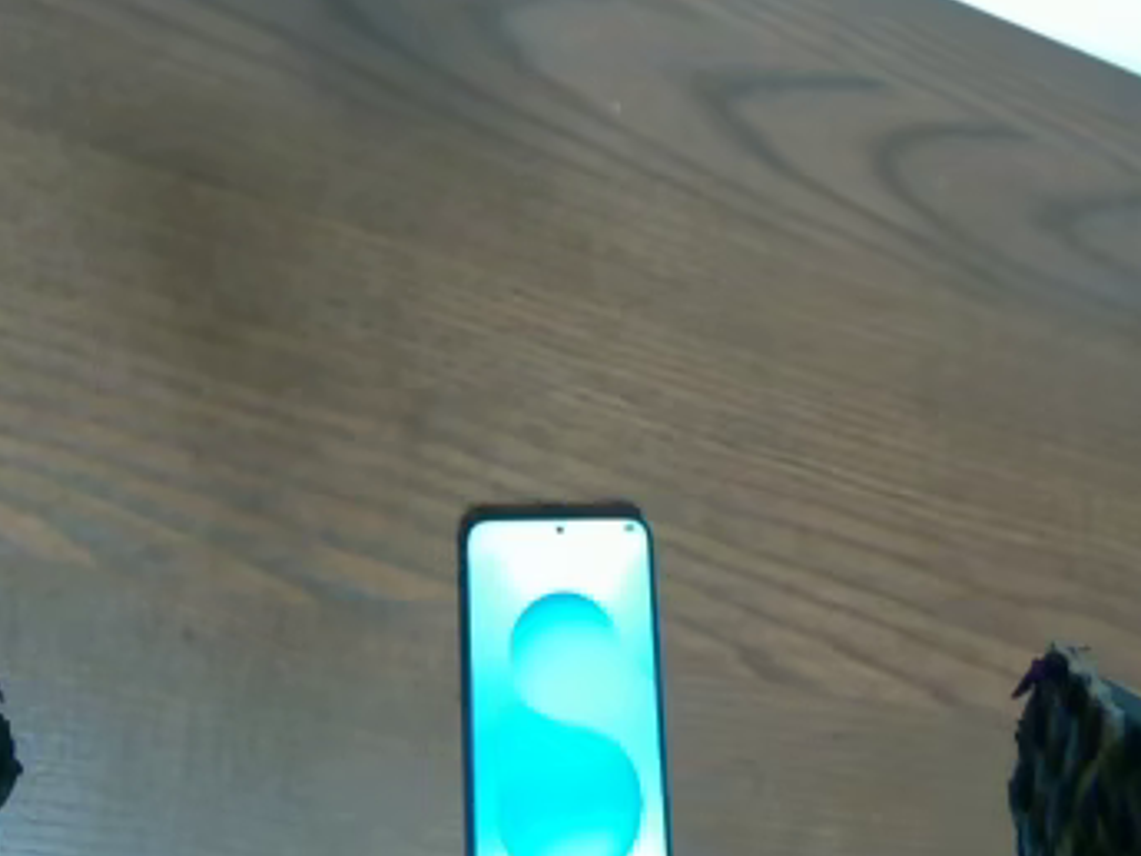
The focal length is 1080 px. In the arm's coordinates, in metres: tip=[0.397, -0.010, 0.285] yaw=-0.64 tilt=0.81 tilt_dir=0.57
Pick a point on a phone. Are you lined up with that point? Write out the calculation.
Phone: pixel (562, 618)
Spot straight below the gripper: (209, 686)
Offset right in the picture ≈ 0.122 m
Offset up in the picture ≈ 0.025 m
Picture right, in the arm's axes = (cos(yaw), sin(yaw)) = (cos(-0.64), sin(-0.64)) = (0.802, -0.597)
Picture up, in the arm's axes = (-sin(yaw), cos(yaw)) = (0.597, 0.802)
Move = offset right × picture right + offset up × picture up = 0.122 × (0.802, -0.597) + 0.025 × (0.597, 0.802) = (0.113, -0.053) m
Target = tip + move = (0.397, -0.010) + (0.113, -0.053) = (0.510, -0.063) m
Length of the move = √(0.113² + (-0.053)²) = 0.125 m
Lined up (within 0.02 m)? 0.125 ≥ 0.02, so no
